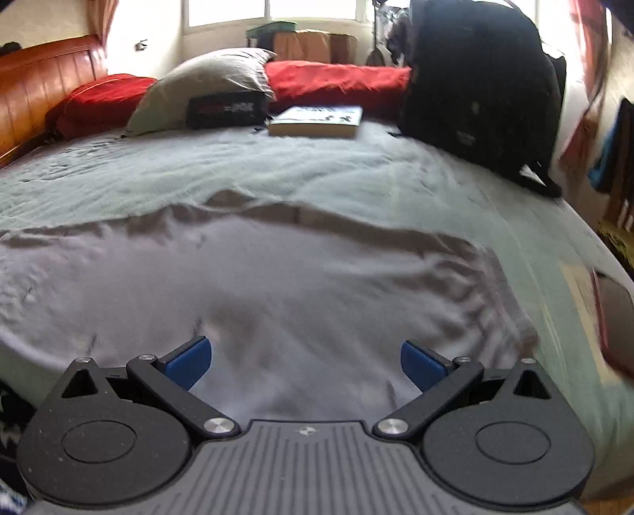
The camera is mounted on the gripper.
Of the two, the spot at pixel x=295, y=224 and the spot at pixel x=503, y=65, which is closest to the camera? Reply in plain English. -> It looks like the spot at pixel x=295, y=224 is nearer.
At what distance from the camera does the spot at pixel x=176, y=339 appear? Reply in plain English. -> I'd say 16.9 cm.
Checking: how far is the spot at pixel x=123, y=313 from my camera right now? Reply in plain English. -> Close to 18.0 cm.
Depth order question: does the spot at pixel x=558, y=254 come after the spot at pixel x=434, y=266 going away from the camera? -> Yes.
